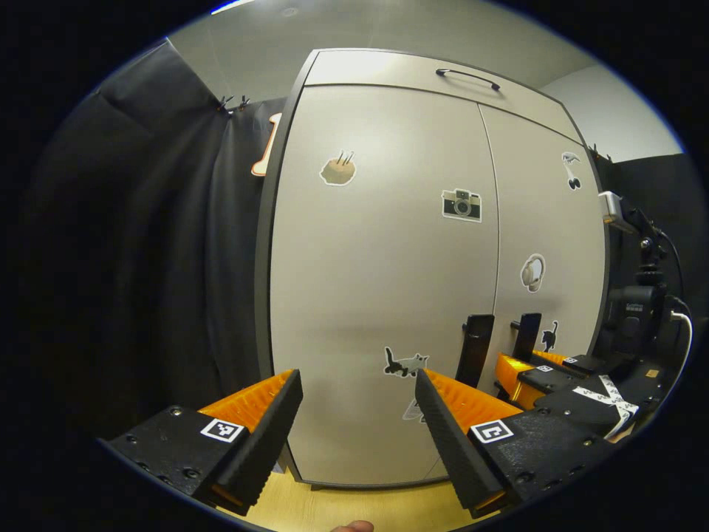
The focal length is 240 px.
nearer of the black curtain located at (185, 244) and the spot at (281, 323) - The spot at (281, 323)
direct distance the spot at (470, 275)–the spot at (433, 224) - 0.08 metres
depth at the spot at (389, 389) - 0.25 metres
